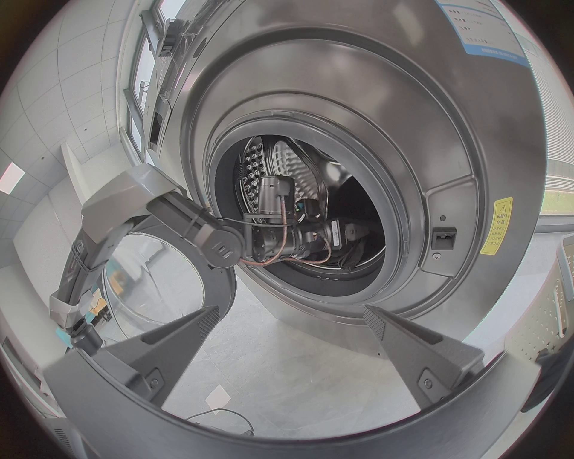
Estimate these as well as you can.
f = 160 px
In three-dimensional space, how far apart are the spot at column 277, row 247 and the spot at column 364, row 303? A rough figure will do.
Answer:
about 16 cm
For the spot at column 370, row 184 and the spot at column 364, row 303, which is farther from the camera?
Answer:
the spot at column 364, row 303
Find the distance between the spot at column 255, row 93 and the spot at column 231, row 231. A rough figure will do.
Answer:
about 16 cm
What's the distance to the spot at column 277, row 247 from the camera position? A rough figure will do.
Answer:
about 22 cm
